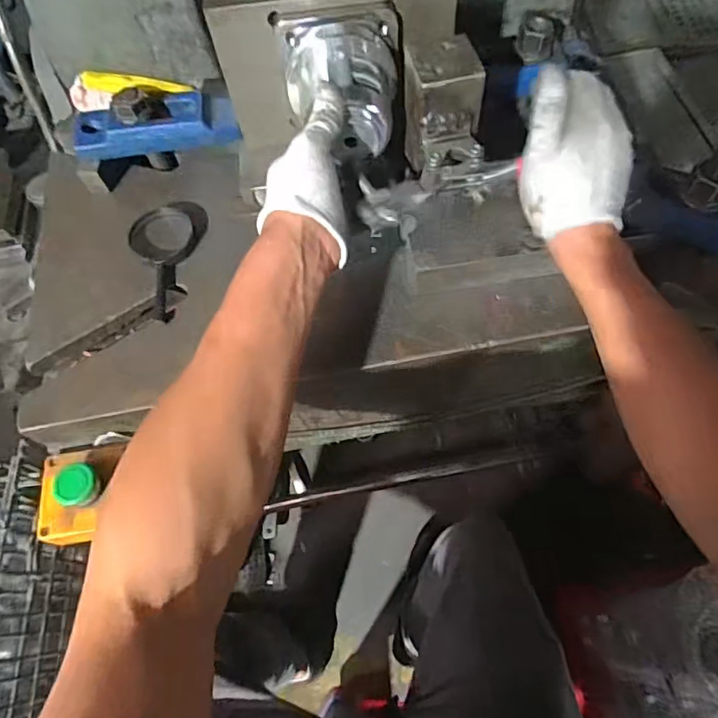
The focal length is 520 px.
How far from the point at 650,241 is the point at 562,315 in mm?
95

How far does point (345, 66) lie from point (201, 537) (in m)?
0.35

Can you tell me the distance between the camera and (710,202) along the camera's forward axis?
39.6cm

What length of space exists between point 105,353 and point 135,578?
0.26 metres

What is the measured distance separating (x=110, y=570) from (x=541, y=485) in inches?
41.67

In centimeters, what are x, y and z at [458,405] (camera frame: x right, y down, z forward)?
(10.3, 4.8, 54.0)

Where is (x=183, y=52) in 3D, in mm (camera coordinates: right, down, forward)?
(-192, -335, 568)

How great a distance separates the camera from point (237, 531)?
0.30 m

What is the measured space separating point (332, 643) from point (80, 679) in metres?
0.90

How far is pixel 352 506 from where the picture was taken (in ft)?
3.69

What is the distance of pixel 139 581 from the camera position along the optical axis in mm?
260

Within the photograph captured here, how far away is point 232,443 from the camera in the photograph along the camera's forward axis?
0.980ft

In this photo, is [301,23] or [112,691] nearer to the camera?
[112,691]

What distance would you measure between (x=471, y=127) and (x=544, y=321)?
17.2 cm

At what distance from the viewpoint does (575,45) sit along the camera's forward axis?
0.52 meters

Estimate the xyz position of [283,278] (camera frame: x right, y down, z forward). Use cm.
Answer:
(-4.9, -5.2, 33.8)

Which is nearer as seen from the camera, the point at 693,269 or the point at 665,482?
the point at 665,482

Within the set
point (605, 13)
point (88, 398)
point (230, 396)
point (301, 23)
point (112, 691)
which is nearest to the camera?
point (112, 691)

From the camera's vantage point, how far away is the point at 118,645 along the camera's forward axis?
9.55 inches

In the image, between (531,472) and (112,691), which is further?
(531,472)

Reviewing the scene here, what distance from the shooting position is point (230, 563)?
0.968ft

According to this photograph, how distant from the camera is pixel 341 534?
3.647ft

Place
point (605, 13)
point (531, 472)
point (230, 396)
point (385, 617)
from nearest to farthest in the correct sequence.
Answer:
1. point (230, 396)
2. point (385, 617)
3. point (531, 472)
4. point (605, 13)
